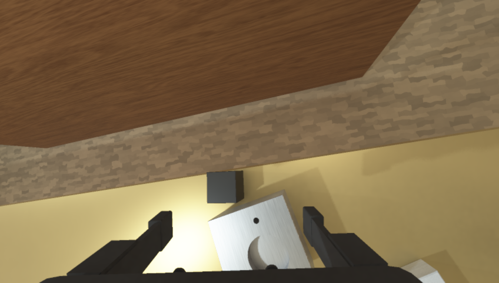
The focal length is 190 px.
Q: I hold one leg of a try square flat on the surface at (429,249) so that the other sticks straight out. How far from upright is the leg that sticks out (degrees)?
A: 0
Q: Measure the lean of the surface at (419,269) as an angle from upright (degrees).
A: 0
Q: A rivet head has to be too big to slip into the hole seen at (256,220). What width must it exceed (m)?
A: 0.006
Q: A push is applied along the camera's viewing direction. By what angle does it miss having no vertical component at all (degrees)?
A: 75
